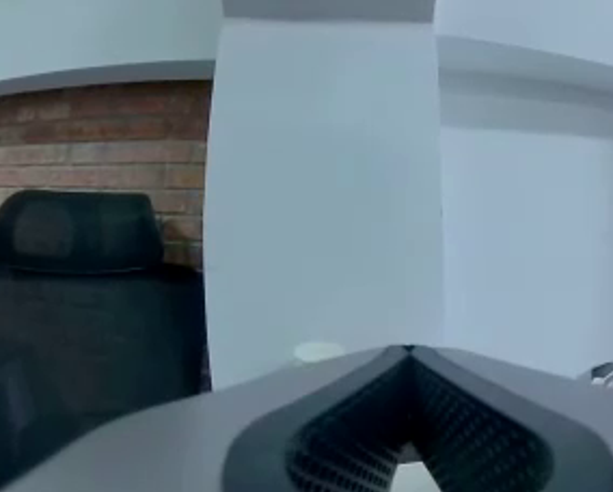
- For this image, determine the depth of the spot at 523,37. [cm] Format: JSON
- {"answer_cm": 50.9}
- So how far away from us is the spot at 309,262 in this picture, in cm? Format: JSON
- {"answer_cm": 56.8}
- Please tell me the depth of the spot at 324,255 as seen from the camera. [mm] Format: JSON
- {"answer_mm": 564}
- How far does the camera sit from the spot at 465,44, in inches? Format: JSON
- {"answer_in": 21.4}
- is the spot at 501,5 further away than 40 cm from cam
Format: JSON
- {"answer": true}
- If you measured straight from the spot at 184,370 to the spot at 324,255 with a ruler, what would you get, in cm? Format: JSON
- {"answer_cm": 36.9}
